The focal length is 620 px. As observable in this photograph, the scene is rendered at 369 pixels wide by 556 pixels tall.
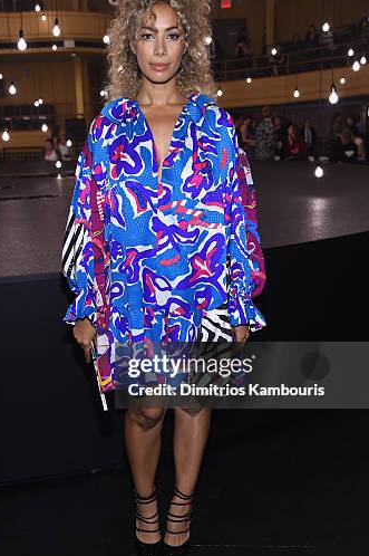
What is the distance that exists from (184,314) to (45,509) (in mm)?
1003

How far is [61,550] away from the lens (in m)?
1.95

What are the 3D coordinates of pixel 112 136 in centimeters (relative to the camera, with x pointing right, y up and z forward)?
(-20, 38, 165)

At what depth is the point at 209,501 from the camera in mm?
2207

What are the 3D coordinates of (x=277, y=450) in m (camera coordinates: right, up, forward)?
(0.38, -0.71, 2.59)

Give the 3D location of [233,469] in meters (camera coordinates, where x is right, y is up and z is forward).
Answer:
(0.19, -0.75, 2.44)

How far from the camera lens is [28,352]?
7.35ft

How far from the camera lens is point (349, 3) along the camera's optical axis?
1850 cm

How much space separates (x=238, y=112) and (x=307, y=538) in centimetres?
1663

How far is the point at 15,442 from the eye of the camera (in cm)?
231

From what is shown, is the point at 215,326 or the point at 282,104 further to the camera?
the point at 282,104

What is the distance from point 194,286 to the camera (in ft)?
5.57

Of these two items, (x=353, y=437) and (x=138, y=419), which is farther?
(x=353, y=437)

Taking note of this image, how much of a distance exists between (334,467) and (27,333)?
1290 millimetres

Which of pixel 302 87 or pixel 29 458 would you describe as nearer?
pixel 29 458

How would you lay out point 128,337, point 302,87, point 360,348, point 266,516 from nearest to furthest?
point 128,337
point 266,516
point 360,348
point 302,87

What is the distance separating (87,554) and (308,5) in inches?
791

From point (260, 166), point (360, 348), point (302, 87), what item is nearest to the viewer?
point (360, 348)

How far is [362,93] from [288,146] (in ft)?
18.6

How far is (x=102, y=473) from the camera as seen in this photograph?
2434mm

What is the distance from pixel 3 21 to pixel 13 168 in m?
8.94

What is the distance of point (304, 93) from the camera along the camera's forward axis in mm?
15101

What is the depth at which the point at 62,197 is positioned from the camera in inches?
193
